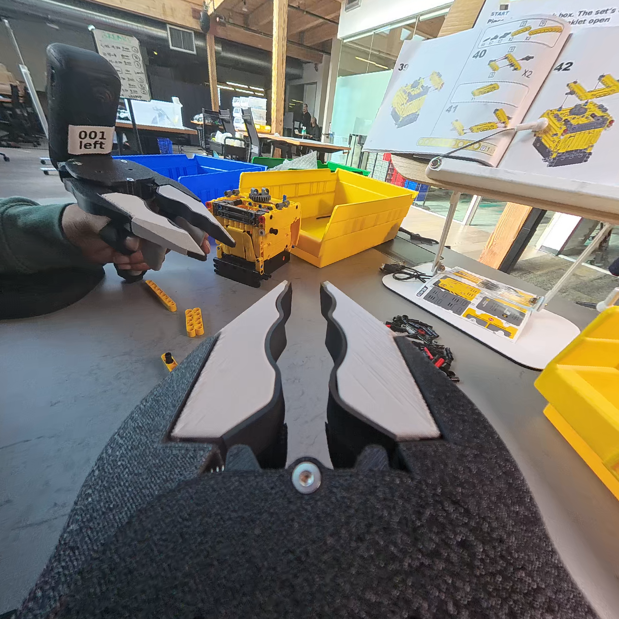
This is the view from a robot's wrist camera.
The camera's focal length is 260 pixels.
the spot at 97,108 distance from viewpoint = 0.225 meters
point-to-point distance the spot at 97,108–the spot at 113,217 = 0.098 meters
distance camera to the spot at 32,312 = 0.258 meters
